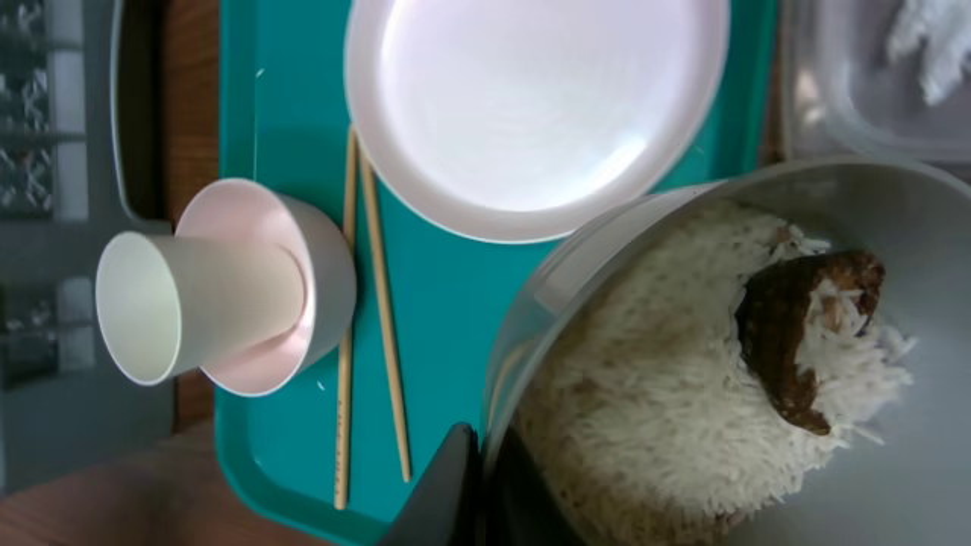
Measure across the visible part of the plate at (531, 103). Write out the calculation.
Actual size ≈ 17.6 cm
Edges: (354, 121), (701, 121)
Size in pixels = 701 − 354 = 347 px
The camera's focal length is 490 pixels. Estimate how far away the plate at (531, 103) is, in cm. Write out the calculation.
Depth = focal length × actual size / size in pixels = 490 × 17.6 / 347 = 24.9 cm
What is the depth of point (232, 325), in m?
0.25
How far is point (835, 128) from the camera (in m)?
0.21
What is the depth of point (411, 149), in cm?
27.2
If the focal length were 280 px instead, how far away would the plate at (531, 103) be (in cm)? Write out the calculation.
Depth = focal length × actual size / size in pixels = 280 × 17.6 / 347 = 14.2 cm
